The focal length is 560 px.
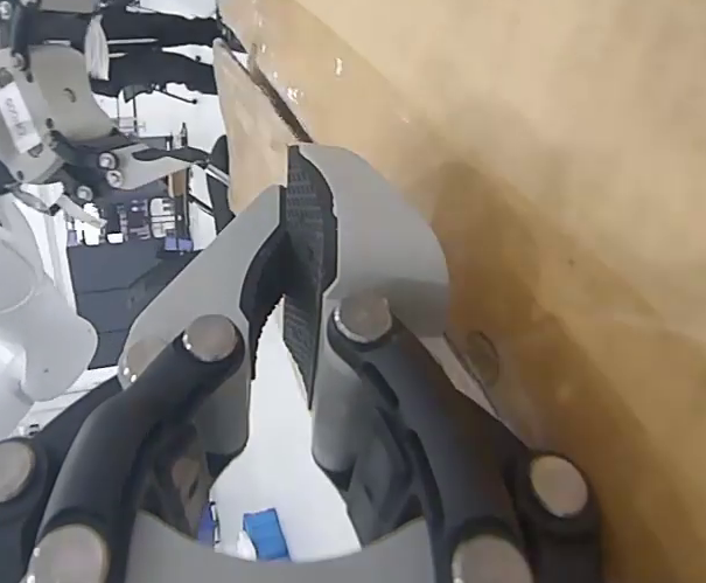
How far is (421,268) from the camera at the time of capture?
0.328 feet

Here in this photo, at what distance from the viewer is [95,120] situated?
27.4 cm

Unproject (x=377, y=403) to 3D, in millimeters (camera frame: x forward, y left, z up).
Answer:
(84, -3, -16)

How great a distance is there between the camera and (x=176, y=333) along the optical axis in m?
0.089

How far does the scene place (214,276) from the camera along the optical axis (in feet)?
0.328

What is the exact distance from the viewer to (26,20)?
0.794ft

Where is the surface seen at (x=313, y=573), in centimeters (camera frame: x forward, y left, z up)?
(6.4, 0.5, -3.0)

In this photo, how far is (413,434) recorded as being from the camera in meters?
0.077

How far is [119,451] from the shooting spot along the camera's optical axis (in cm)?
6.9

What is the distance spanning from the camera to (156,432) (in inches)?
2.89

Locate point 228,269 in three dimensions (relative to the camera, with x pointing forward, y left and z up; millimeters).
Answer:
(102, 24, 4)

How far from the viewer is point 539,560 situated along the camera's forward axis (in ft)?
0.239
